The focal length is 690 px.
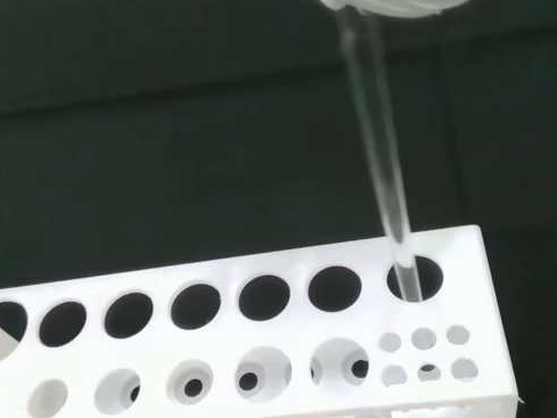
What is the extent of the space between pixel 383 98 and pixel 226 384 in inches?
9.93

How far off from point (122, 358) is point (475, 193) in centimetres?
22.0

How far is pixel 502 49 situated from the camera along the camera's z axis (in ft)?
1.50

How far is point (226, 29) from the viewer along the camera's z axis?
1.744 feet

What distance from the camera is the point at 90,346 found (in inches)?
11.32

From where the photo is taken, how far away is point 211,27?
1.761ft

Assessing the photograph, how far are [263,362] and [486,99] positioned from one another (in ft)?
0.71

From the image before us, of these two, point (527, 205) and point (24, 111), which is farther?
point (24, 111)

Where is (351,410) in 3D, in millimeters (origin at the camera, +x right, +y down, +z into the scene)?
(26, 72, 249)

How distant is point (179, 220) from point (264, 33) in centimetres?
17.0

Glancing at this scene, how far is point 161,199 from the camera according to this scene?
1.465 ft

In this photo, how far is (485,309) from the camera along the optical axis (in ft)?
0.85

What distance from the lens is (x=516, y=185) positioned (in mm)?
393

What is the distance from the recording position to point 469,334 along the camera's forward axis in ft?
0.83

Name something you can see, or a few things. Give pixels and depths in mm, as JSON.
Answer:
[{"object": "white test tube rack", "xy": [221, 369], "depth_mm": 268}]

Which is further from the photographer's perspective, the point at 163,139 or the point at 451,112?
the point at 163,139

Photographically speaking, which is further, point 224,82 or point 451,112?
point 224,82

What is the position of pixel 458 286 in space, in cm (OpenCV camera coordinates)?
(6.9, 3.0, 26.6)
